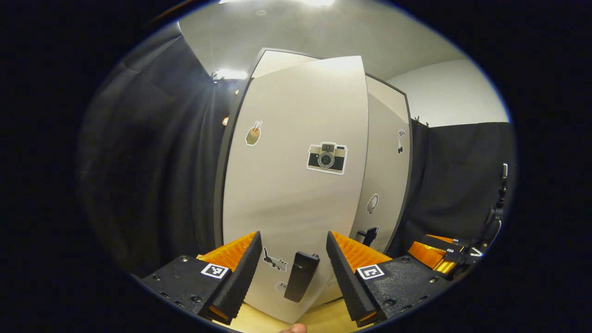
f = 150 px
What's the distance from my viewpoint to point (228, 271)? Round it. 6cm.
What's the distance from my viewpoint to point (416, 198)? Round it. 100cm.
What's the distance from my viewpoint to point (418, 156)? Round it. 96cm.
What's the distance from my viewpoint to point (202, 91)? Round it. 66cm.
